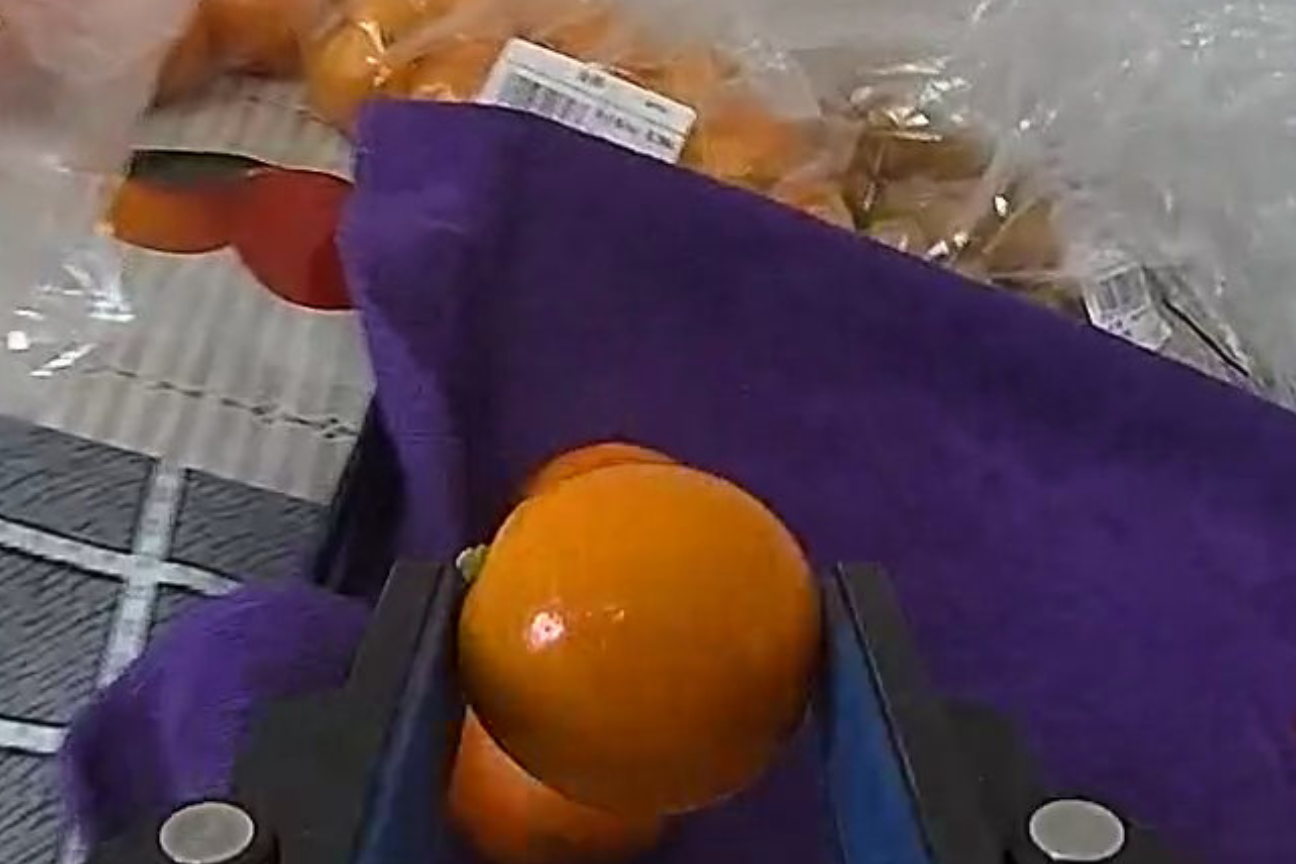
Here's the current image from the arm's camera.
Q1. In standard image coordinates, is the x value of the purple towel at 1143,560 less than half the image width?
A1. No

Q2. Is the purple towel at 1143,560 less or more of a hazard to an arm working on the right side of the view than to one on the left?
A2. More

